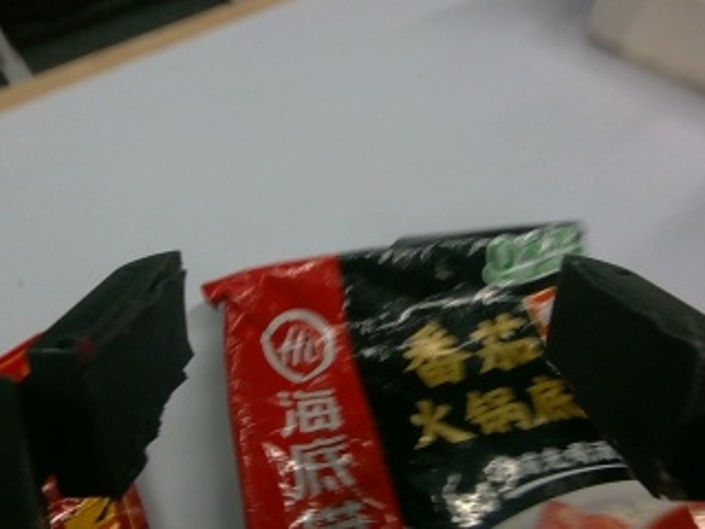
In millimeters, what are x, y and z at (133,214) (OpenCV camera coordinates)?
(-107, -24, 227)

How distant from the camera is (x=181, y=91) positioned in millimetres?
289

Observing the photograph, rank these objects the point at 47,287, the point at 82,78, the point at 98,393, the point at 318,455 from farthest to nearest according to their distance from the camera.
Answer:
the point at 82,78
the point at 47,287
the point at 318,455
the point at 98,393

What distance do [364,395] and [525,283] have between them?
7.8 centimetres

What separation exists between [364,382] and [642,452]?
0.10 m

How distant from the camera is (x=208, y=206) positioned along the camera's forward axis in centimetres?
23.3

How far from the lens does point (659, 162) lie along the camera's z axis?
26.8 centimetres

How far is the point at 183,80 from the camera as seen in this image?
0.29 metres

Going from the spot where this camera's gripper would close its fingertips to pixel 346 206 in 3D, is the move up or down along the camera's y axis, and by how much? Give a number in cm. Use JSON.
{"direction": "up", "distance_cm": 3.7}

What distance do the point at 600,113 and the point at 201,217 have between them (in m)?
0.24

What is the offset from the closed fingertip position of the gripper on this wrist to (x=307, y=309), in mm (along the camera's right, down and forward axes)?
(-20, 9, 62)

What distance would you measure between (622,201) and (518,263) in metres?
0.10

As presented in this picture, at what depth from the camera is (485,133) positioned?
27.7 cm

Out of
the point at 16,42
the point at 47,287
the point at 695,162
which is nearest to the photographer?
the point at 47,287

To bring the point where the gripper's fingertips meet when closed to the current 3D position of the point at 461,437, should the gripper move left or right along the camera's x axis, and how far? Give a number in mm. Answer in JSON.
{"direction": "right", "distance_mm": 30}

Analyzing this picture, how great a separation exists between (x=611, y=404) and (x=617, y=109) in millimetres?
269

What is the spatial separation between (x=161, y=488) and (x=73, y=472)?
10.2cm

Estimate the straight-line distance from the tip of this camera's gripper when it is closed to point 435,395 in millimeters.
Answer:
63

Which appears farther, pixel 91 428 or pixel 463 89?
pixel 463 89

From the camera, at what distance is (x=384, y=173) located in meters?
0.25

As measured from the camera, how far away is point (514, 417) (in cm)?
15.4

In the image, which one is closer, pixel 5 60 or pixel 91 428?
pixel 91 428

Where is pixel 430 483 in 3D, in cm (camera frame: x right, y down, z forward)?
(2.2, 6.2, 13.7)

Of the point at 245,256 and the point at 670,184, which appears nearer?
the point at 245,256

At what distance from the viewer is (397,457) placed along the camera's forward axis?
14.2 centimetres

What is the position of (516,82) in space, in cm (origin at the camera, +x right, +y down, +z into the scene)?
(10.3, -11.5, 30.8)

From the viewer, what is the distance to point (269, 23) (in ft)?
1.12
